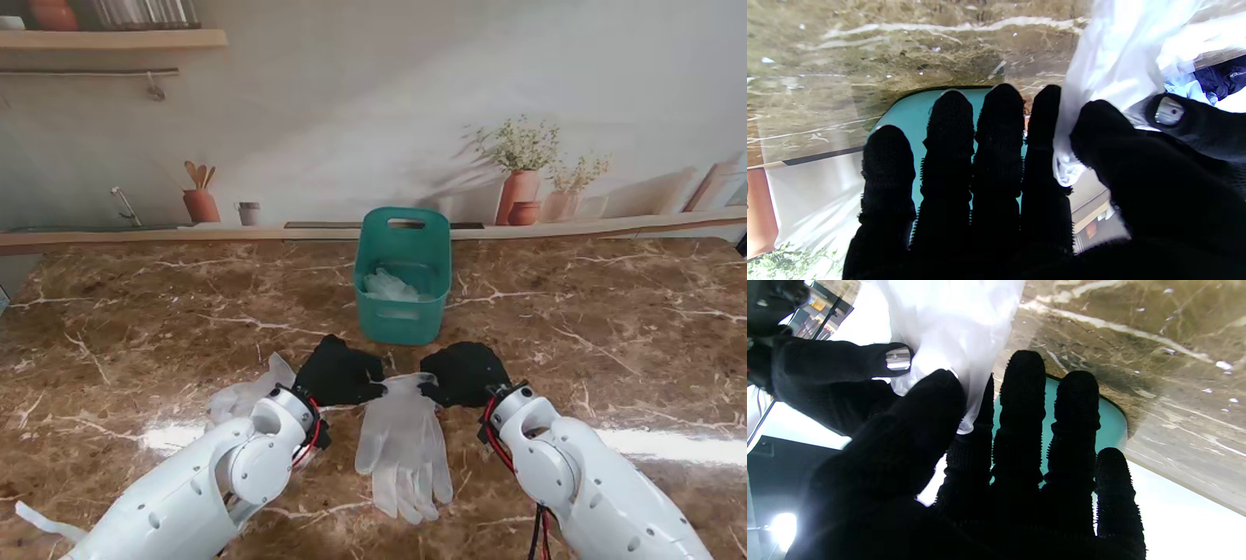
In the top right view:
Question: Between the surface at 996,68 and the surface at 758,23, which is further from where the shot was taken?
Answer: Depth comparison of the surface at 758,23 and the surface at 996,68: the farther is the surface at 996,68.

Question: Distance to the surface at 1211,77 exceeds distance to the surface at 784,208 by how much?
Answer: The camera's distance to the surface at 1211,77 is greater than its distance to the surface at 784,208 by 20.2 inches.

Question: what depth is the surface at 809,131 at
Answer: In this image, the depth of the surface at 809,131 is roughly 9.4 inches.

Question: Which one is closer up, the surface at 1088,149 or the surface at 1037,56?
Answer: Between the surface at 1088,149 and the surface at 1037,56, the lens is nearest to the surface at 1088,149.

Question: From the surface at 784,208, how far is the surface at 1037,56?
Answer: The surface at 784,208 and the surface at 1037,56 sit about 20.8 inches from each other.

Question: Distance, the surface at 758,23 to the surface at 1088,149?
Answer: The surface at 758,23 and the surface at 1088,149 sit about 5.5 inches from each other.

